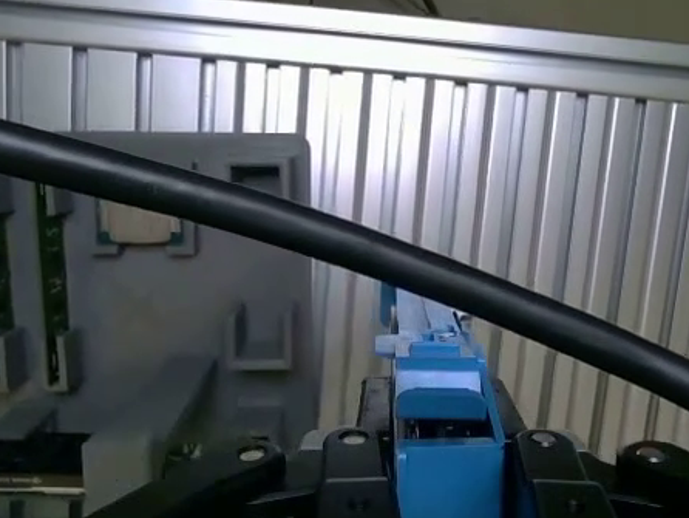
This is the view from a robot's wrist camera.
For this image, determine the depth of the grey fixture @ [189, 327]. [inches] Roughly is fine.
Maybe 16 in.
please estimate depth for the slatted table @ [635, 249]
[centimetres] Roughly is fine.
40 cm, roughly.
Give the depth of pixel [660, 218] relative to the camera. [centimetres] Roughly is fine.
It's roughly 40 cm from the lens.
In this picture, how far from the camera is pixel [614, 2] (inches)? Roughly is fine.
Roughly 47 in from the viewpoint.
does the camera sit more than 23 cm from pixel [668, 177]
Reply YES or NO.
YES
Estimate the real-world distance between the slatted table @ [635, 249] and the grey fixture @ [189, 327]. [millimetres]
Approximately 301 mm.
